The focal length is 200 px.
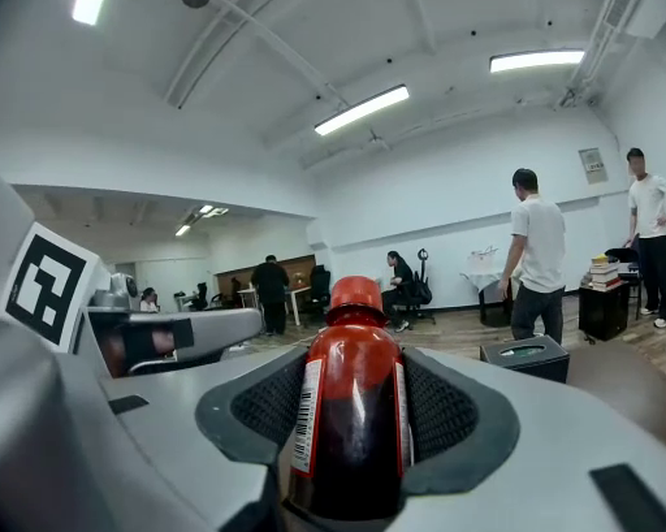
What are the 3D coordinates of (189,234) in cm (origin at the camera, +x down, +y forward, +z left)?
(-115.0, 698.1, 569.9)

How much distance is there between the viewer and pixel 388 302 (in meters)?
3.082

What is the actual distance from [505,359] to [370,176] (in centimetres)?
386.1

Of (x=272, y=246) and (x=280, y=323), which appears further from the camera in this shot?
(x=272, y=246)

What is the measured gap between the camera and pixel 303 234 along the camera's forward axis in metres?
4.824

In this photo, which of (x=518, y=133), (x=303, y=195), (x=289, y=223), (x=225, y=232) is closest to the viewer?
(x=518, y=133)

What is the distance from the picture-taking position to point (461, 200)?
278.2 cm

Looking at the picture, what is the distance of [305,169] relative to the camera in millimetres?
3995

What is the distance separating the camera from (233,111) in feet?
7.883

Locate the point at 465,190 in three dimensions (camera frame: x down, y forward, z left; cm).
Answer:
(-124.4, 271.7, -217.3)

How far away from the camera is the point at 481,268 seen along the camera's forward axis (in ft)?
6.947

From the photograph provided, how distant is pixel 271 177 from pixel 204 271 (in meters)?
6.059

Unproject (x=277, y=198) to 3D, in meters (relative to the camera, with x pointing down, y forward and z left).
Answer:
(-1.197, 3.395, 1.004)

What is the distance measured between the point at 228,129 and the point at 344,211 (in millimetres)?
2615

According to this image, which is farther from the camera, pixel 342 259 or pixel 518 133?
pixel 342 259

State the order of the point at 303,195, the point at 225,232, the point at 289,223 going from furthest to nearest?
the point at 225,232 > the point at 289,223 > the point at 303,195

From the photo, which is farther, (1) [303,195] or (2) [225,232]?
(2) [225,232]

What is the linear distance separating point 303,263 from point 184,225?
4.474 m

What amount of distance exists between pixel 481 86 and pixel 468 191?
173.3 centimetres

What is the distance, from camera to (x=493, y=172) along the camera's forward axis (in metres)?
2.395

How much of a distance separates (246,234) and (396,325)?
17.326 feet

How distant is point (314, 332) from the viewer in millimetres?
3580

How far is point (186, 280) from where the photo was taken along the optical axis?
687.8cm
